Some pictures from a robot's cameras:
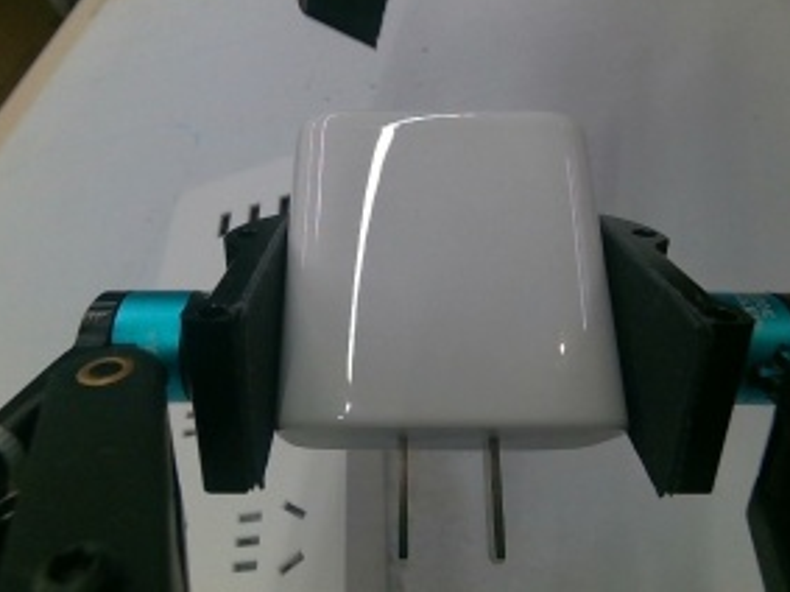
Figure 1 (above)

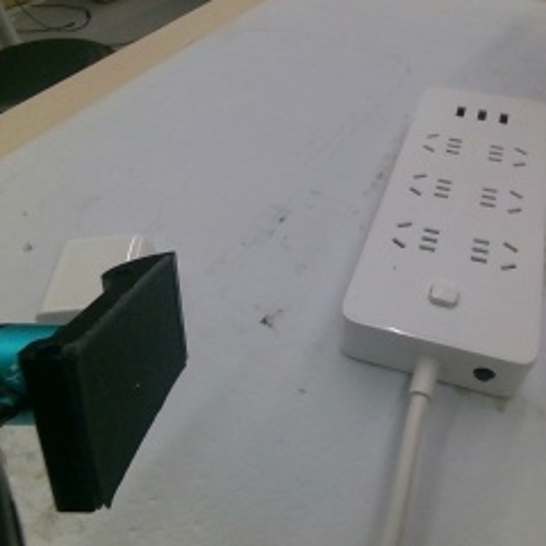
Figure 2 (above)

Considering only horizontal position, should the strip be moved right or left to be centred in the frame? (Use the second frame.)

left

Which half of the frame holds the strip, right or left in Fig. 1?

left

